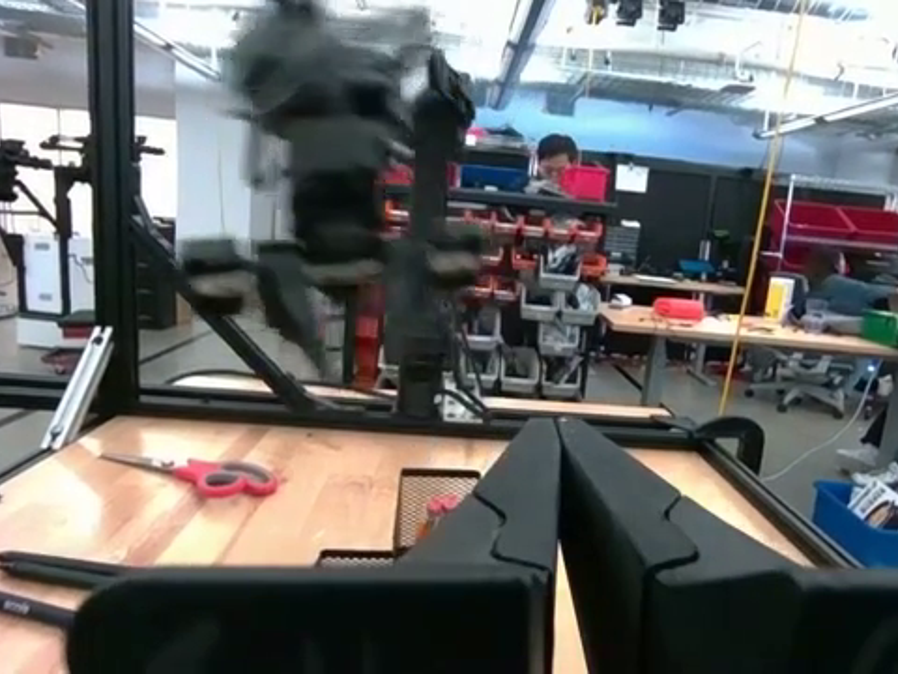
Question: Left or right of the gripper: the slim black pen @ x=60, y=577?
Answer: Left.

Question: My hand camera: how far up or down to the slim black pen @ x=60, y=577 from my aim? Roughly is fine. Spell it out.
Answer: Down by two hundred thirty-four millimetres.

